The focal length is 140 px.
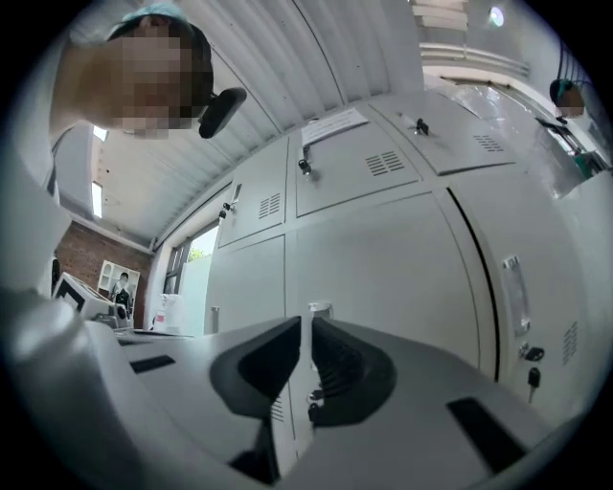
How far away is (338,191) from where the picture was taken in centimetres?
28.2

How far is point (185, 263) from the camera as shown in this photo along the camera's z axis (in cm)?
218.7

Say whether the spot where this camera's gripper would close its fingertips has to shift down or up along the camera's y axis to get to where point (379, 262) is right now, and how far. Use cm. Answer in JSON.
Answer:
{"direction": "up", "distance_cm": 2.6}

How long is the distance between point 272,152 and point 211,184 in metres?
1.81

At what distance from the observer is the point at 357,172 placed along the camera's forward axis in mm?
278

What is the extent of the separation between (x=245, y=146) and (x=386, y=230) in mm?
1876

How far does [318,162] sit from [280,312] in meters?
0.36

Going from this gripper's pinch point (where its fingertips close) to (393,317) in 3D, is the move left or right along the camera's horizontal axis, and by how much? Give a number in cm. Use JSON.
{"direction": "right", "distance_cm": 12.2}

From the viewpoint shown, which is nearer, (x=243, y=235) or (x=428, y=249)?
(x=428, y=249)

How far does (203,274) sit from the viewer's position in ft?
5.83

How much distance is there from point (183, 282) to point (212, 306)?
102.65 inches

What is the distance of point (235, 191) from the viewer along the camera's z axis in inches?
19.86

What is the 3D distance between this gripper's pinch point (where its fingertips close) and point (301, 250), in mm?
170

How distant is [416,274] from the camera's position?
17.2cm

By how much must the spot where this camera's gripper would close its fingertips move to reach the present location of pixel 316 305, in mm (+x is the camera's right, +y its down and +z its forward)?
(20, 45, 113)

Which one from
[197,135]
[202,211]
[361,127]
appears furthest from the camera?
[202,211]

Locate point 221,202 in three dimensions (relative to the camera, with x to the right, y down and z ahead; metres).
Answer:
(-1.202, -0.589, 1.789)

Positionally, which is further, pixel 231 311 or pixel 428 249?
pixel 231 311

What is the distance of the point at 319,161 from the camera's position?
0.35 meters

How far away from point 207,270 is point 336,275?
2.14 meters

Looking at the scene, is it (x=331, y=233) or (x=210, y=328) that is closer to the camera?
(x=331, y=233)

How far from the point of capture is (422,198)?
0.20 metres

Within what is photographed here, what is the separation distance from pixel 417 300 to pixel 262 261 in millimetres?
288

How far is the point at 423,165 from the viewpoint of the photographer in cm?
21.5

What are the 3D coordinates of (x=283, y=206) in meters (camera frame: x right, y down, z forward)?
(-0.059, -0.093, 0.339)

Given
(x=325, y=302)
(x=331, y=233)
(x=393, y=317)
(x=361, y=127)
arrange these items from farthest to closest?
1. (x=361, y=127)
2. (x=331, y=233)
3. (x=325, y=302)
4. (x=393, y=317)

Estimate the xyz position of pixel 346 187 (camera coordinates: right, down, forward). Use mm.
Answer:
(78, -118, 278)
